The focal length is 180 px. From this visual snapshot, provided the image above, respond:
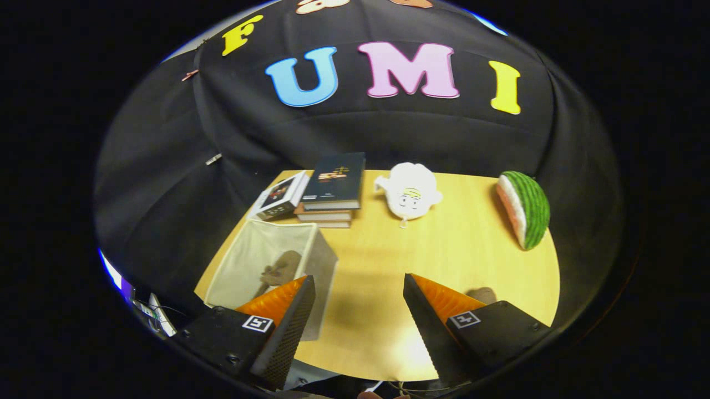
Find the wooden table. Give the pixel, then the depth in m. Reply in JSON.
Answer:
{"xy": [444, 255], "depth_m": 0.411}

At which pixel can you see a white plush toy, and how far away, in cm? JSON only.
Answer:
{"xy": [411, 194], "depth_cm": 47.2}

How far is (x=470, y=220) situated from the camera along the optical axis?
1.548 ft

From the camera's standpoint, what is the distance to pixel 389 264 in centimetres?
42.7

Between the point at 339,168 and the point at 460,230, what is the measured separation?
16.96 inches

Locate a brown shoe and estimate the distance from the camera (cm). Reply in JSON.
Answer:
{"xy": [280, 271], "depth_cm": 40.3}

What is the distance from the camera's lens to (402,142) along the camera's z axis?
2.323 ft

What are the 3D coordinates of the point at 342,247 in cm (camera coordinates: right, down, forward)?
(-4.8, 12.9, 48.9)

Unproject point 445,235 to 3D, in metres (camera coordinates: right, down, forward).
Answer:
(0.232, 0.091, 0.454)

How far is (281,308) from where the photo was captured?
0.09m

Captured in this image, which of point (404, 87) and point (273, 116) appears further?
point (273, 116)

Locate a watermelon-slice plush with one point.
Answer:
[525, 209]

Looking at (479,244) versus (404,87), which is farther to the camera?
(404,87)

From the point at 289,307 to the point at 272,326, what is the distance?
0.03 metres

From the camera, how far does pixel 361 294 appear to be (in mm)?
376

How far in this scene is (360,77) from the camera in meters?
0.52

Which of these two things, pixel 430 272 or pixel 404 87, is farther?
pixel 404 87

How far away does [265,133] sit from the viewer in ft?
2.48

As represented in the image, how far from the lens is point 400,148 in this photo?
0.73m

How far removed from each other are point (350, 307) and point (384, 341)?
0.396ft

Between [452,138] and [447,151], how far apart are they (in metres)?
0.07
